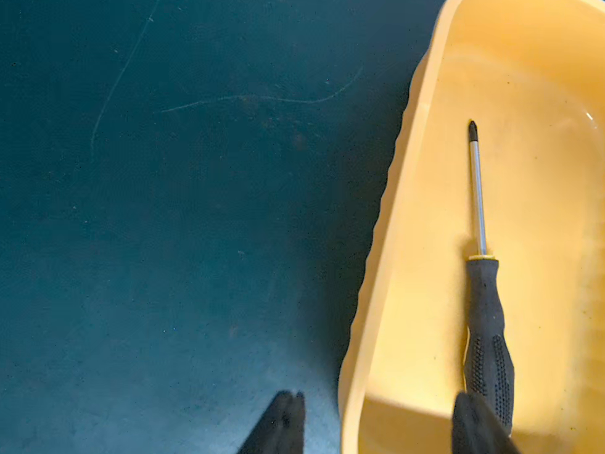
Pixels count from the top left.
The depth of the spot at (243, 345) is 209mm.
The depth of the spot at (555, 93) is 229mm.
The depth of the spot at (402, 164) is 151mm.
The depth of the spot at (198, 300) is 208mm.
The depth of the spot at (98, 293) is 205mm.
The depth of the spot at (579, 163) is 230mm.
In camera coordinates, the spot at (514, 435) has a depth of 215mm.
